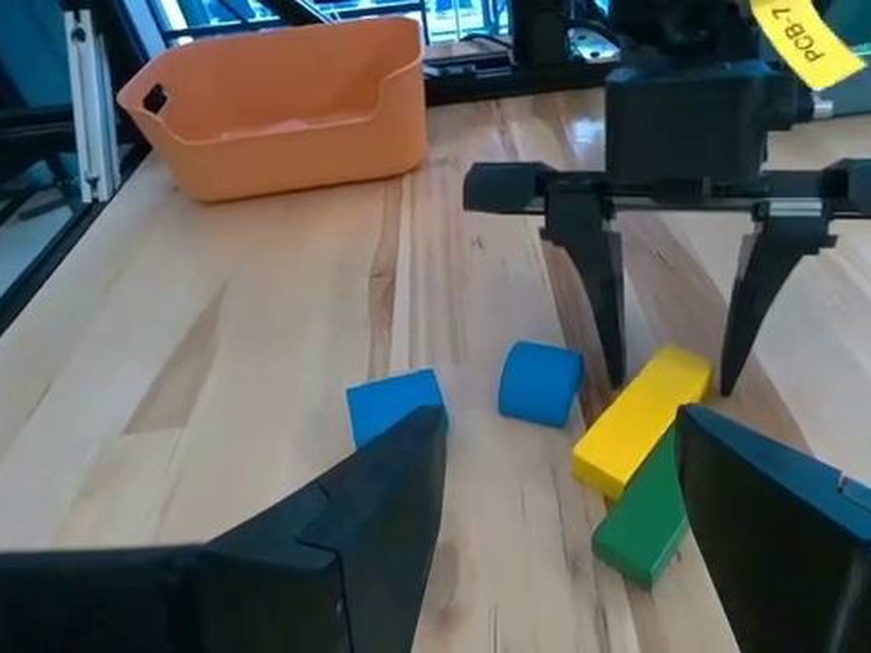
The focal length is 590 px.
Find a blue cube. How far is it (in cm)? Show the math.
Position in the image: (381, 399)
Opposite edges: (351, 419), (440, 389)
Size in pixels = √((440 - 351)² + (419 - 389)²) = 94 px
Physical size ≈ 3.8 cm
Depth = focal length · physical size / size in pixels = 590 · 3.8 / 94 = 23.9 cm
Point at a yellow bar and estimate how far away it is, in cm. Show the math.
Position in the image: (616, 445)
Opposite edges: (617, 398), (662, 435)
Size in pixels = √((662 - 617)² + (435 - 398)²) = 58 px
Physical size ≈ 2.3 cm
Depth = focal length · physical size / size in pixels = 590 · 2.3 / 58 = 23.4 cm
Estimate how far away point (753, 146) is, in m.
0.182
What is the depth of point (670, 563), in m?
0.208
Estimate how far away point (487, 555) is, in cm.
21.6
